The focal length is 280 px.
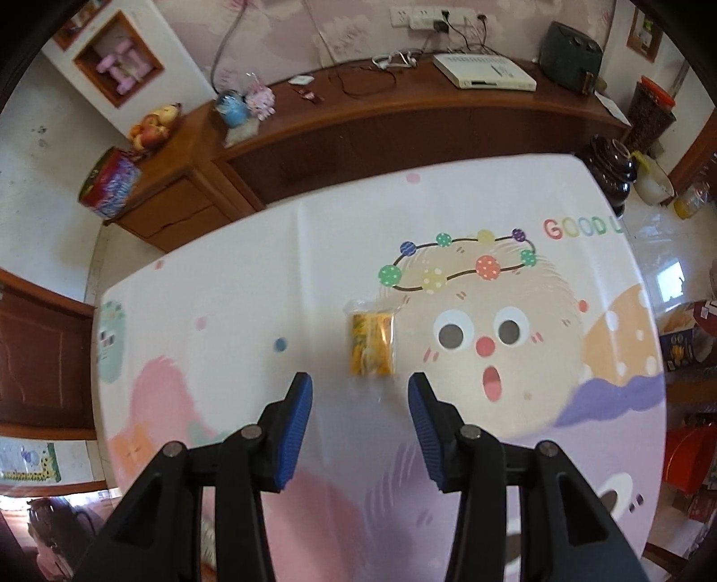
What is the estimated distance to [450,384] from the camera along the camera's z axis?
177 millimetres

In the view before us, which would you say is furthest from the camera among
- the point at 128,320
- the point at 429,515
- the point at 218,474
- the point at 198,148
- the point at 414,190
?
the point at 198,148

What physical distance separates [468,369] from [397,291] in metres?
0.08

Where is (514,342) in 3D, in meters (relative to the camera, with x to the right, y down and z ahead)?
(0.112, 0.025, 0.175)

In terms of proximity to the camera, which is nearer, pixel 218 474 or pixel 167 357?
pixel 218 474

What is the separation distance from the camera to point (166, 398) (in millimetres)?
215

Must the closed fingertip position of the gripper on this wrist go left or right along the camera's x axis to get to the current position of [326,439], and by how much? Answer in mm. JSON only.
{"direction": "left", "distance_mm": 26}

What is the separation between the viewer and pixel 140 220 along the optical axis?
742 mm

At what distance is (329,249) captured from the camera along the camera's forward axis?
0.22 metres

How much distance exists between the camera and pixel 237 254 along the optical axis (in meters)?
0.23

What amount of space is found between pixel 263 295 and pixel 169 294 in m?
0.13

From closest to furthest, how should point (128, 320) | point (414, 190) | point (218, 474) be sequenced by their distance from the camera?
point (218, 474) < point (414, 190) < point (128, 320)

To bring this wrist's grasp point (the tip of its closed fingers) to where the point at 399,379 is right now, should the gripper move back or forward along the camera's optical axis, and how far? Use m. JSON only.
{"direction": "forward", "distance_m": 0.055}

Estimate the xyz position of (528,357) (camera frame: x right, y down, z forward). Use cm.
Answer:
(12.3, 3.6, 17.0)

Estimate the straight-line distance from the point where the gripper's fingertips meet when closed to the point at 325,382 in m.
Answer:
0.07

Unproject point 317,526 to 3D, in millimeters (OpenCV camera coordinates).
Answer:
(-34, 174, 165)

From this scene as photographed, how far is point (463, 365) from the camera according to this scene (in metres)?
0.18

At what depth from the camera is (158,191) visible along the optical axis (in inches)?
25.68

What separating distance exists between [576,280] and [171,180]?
96.4cm

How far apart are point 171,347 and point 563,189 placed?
1.378 ft

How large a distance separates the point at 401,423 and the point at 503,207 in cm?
19.3

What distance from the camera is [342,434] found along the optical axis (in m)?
0.18

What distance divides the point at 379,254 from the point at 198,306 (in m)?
0.17

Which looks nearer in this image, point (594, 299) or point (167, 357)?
point (594, 299)

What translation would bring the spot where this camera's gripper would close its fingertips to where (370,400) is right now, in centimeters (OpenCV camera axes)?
(0.7, 2.8, 5.5)

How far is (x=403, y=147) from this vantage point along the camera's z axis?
2.766 feet
